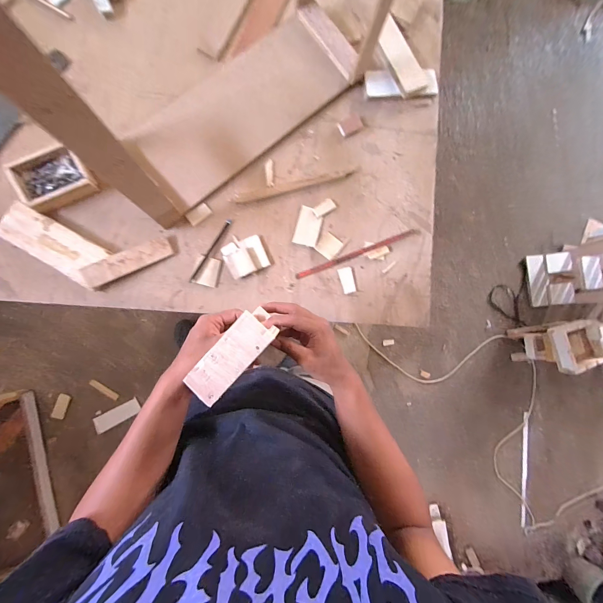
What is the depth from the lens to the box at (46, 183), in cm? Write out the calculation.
Opposite edges: (17, 198), (87, 168)
Physical size across the view ≈ 15.4 cm
Size in pixels = √((87 − 17)² + (198 − 168)²) = 76 px
Focal length ≈ 280 px
Distance = focal length × physical size ÷ size in pixels = 280 × 15.4 ÷ 76 = 56.7 cm
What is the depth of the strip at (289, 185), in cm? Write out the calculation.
Opposite edges: (233, 201), (357, 171)
Physical size across the view ≈ 30.5 cm
Size in pixels = √((357 − 233)² + (201 − 171)²) = 128 px
Distance = focal length × physical size ÷ size in pixels = 280 × 30.5 ÷ 128 = 66.7 cm
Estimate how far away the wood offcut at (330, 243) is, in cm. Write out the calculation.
Opposite edges: (319, 238), (339, 254)
Physical size across the view ≈ 6.0 cm
Size in pixels = √((339 − 319)² + (254 − 238)²) = 26 px
Distance = focal length × physical size ÷ size in pixels = 280 × 6.0 ÷ 26 = 64.6 cm
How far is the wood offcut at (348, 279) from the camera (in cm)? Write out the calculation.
Opposite edges: (343, 267), (351, 294)
Physical size across the view ≈ 6.6 cm
Size in pixels = √((351 − 343)² + (294 − 267)²) = 28 px
Distance = focal length × physical size ÷ size in pixels = 280 × 6.6 ÷ 28 = 66.0 cm
